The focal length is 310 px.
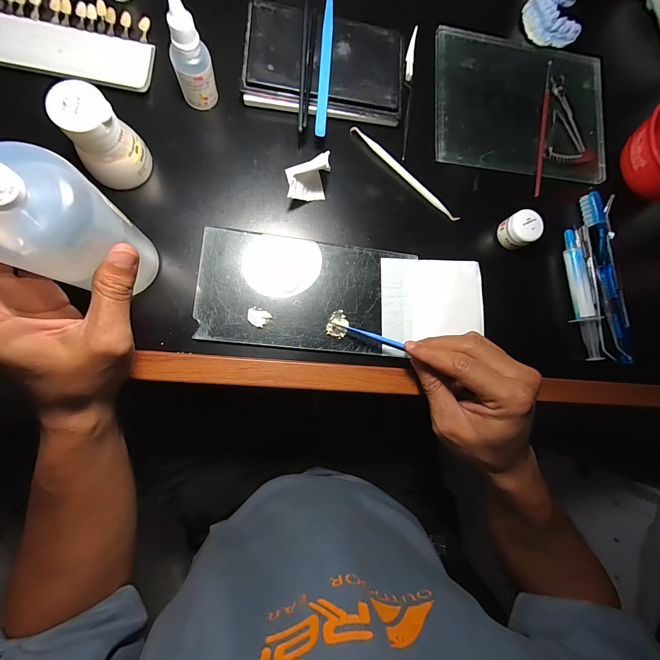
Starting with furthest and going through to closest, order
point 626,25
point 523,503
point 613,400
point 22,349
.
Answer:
1. point 626,25
2. point 613,400
3. point 523,503
4. point 22,349

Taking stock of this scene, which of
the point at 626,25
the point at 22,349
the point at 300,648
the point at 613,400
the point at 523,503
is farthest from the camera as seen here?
the point at 626,25

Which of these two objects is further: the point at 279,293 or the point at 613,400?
the point at 613,400

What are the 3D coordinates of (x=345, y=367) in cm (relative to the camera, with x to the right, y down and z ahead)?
(1.5, 3.5, 28.2)

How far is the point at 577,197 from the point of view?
13.54 inches

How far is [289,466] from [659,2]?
2.692 ft

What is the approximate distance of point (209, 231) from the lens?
27.2 centimetres

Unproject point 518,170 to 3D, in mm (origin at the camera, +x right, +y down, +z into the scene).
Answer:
(202, -170, 327)

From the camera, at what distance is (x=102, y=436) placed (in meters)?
0.228

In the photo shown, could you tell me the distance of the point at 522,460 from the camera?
0.811ft

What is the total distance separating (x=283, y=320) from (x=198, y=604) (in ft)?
0.816

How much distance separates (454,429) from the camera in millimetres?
244

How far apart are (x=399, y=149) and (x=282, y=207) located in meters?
0.131

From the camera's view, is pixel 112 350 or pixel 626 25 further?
pixel 626 25

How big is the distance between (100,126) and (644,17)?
63.4 centimetres

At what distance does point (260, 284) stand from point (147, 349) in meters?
0.109

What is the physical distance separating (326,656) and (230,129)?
41.1cm

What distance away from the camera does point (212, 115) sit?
0.287 meters

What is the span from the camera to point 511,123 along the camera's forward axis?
1.073ft

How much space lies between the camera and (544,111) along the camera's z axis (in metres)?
0.330

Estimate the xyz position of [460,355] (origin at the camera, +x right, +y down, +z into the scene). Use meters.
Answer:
(0.100, 0.019, 0.234)

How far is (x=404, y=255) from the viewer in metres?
0.299

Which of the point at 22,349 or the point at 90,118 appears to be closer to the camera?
the point at 22,349
